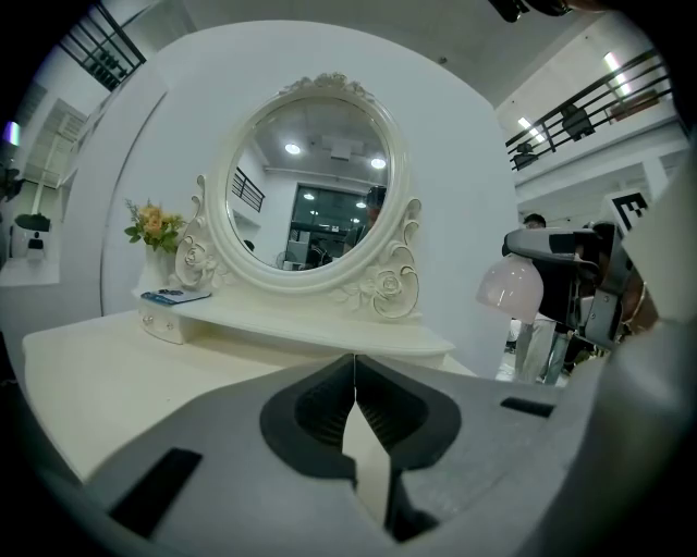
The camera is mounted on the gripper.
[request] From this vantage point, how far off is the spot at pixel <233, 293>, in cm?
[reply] 35 cm
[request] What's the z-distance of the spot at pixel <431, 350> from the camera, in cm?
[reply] 26 cm
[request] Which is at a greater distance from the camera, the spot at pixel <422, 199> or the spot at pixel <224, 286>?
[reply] The spot at pixel <422, 199>
